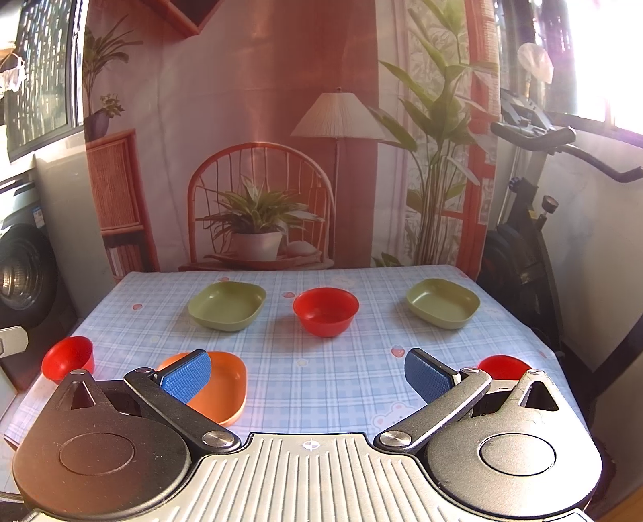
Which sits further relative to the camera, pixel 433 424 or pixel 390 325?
pixel 390 325

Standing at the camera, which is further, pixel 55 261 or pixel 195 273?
pixel 55 261

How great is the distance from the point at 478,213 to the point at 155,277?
0.969 meters

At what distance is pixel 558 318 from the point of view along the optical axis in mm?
626

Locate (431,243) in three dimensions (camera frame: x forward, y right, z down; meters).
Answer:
(0.861, 0.377, -0.110)

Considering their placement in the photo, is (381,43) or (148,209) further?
(148,209)

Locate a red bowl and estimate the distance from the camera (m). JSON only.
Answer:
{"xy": [326, 311], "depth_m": 0.576}

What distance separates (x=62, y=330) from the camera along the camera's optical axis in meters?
1.213

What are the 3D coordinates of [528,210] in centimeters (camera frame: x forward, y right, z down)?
(74.1, 69.5, -22.0)

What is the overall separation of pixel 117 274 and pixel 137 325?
43.1 centimetres

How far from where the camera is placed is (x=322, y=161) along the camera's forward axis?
739 millimetres

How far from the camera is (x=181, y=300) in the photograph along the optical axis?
645 millimetres

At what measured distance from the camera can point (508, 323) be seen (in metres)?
0.535

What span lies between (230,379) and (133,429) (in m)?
0.410

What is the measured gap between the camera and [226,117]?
670mm

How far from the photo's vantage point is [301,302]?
1.822 feet

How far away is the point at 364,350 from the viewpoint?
0.497m

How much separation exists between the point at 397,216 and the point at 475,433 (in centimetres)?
83.1
